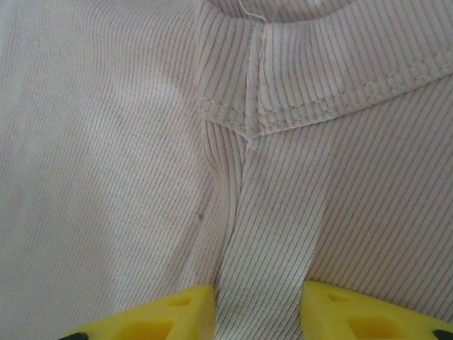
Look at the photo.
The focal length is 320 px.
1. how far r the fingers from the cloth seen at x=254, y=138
Around 4.7 cm to the cloth seen at x=254, y=138.
